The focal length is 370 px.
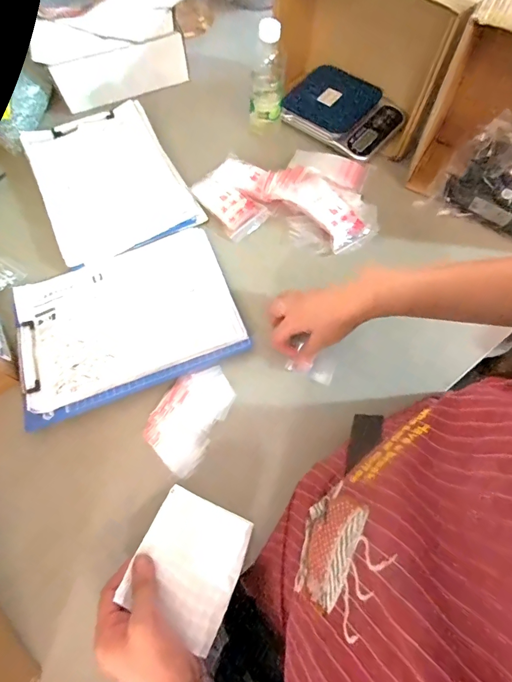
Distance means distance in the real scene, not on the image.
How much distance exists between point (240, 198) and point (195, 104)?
338 millimetres

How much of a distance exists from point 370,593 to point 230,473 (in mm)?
262

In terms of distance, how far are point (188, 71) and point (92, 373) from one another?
0.654 meters

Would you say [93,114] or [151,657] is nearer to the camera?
[151,657]

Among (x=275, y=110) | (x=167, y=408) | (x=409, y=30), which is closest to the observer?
(x=167, y=408)

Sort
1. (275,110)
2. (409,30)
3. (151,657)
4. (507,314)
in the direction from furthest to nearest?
(275,110) → (409,30) → (507,314) → (151,657)

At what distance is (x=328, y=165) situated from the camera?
0.637 m

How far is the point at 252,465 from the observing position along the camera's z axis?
45.5 cm

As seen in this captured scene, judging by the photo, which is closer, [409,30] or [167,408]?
[167,408]

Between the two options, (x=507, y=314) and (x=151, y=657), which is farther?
(x=507, y=314)

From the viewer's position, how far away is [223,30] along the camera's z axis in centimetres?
83.9

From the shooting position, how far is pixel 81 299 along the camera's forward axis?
0.549 metres

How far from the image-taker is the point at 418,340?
49.1 centimetres

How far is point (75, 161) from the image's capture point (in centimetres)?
65.4

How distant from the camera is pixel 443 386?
19.46 inches

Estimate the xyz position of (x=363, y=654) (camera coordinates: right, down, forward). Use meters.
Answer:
(0.058, 0.168, 0.196)

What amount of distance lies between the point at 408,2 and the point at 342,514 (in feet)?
2.135

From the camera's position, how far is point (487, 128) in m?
0.497

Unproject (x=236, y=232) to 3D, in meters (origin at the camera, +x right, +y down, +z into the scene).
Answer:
(-0.031, -0.174, 0.586)

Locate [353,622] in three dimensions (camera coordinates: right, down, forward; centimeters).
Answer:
(5.6, 16.2, 21.0)

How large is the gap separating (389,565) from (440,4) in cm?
64.9

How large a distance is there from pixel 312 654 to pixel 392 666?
0.224ft

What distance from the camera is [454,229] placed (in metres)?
0.591
